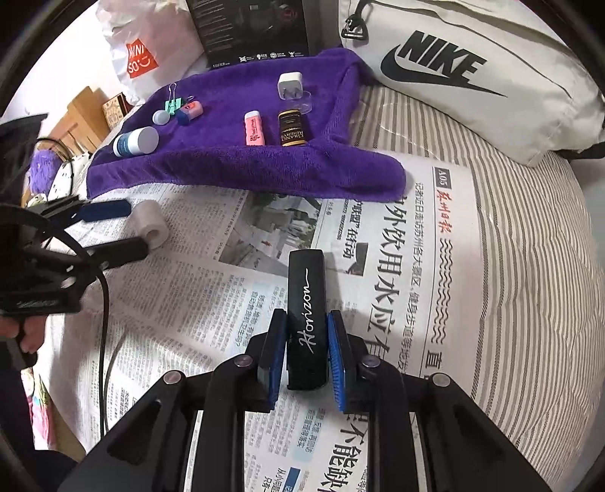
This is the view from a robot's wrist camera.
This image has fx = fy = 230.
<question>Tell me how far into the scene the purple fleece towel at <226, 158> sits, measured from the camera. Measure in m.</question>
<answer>0.150</answer>
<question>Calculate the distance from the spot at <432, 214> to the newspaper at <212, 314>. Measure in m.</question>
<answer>0.161</answer>
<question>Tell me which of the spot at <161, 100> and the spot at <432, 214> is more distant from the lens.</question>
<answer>spot at <161, 100></answer>
